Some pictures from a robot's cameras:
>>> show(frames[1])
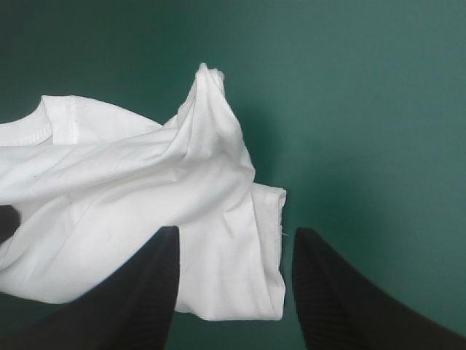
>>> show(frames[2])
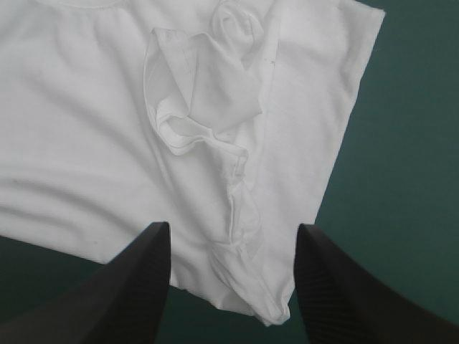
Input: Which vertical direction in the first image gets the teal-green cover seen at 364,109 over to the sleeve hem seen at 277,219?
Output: Down.
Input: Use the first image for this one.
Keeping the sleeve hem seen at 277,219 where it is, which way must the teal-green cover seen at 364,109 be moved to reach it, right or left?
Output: Left.
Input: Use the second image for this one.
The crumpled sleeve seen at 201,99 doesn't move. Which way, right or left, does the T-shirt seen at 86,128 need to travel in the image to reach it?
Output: Right.
